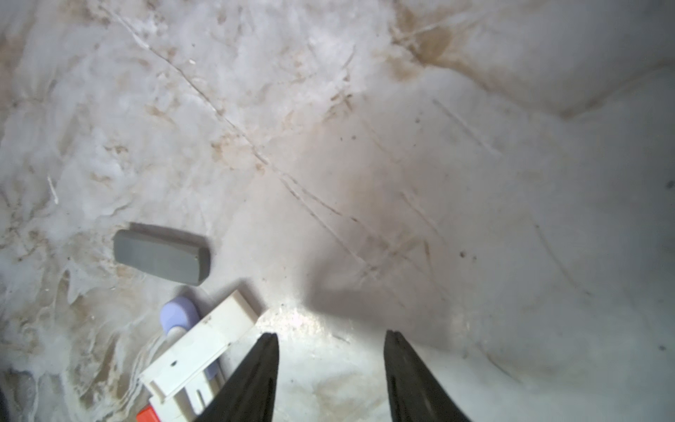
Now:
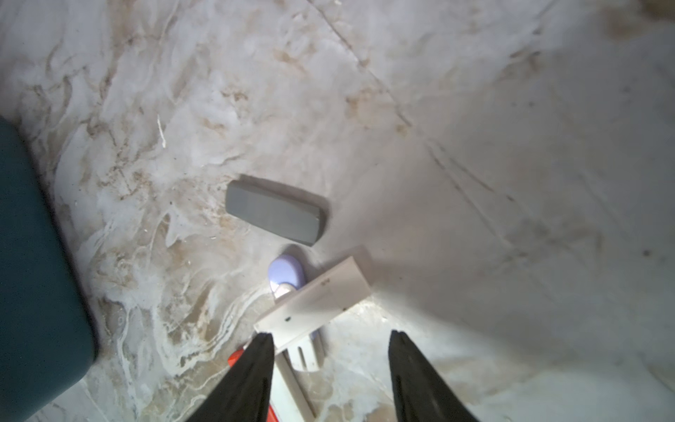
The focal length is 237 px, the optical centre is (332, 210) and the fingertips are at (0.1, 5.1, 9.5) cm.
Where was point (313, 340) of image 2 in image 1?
[209, 380]
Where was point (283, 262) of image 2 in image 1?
[173, 306]
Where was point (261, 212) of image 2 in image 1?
[147, 258]
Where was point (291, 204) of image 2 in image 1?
[173, 247]
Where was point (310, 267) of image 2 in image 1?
[204, 305]
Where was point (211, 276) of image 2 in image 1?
[115, 328]
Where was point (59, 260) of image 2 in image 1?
out of view
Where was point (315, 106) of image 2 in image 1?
[187, 153]
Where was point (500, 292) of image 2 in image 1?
[364, 305]
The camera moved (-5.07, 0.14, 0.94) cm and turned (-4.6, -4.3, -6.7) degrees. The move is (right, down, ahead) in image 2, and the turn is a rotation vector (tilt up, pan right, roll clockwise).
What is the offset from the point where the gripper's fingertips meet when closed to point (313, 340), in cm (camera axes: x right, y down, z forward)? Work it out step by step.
In image 1: (209, 380)
Lens distortion: small
With the camera's turn undone = (209, 380) rotated by (4.6, 4.3, 6.7) degrees = (220, 334)
Shift in x = 220 - 313 = -93 px
Pixels from centre = 220 - 332 = -112 px
Depth = (focal length × move right - pixels from centre × move ahead) / shift = (237 × (-5.07) - (-112) × 0.94) / (-93) = (-1201.59 - (-105.28)) / (-93) = -1096.31 / (-93) = 11.8 cm
Right of the camera ≈ -1.0 cm
Down from the camera ≈ 6.1 cm
From the fingertips = (right, down, depth) - fingertips = (-1.0, 6.1, 11.8) - (0.1, 5.1, 9.5) = (-1.1, 1.0, 2.3) cm
If I closed now, would that point be between the fingertips? no
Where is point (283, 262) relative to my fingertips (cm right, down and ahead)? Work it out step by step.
In image 1: (173, 306)
Lens distortion: small
With the camera's turn undone = (173, 306) rotated by (4.6, 4.3, 6.7) degrees = (193, 264)
Shift in x = 193 - 283 = -90 px
Pixels from centre = 193 - 332 = -139 px
Depth = (focal length × move right - pixels from centre × move ahead) / shift = (237 × (-5.07) - (-139) × 0.94) / (-90) = (-1201.59 - (-130.66)) / (-90) = -1070.93 / (-90) = 11.9 cm
Right of the camera = (x - centre x) × depth / focal length = (283 - 332) × 11.9 / 237 = -2.5 cm
Down from the camera = (y - centre y) × depth / focal length = (262 - 210) × 11.9 / 237 = 2.6 cm
From the fingertips = (right, down, depth) - fingertips = (-2.5, 2.6, 11.9) - (0.1, 5.1, 9.5) = (-2.6, -2.5, 2.4) cm
If I closed now, would that point be between the fingertips? no
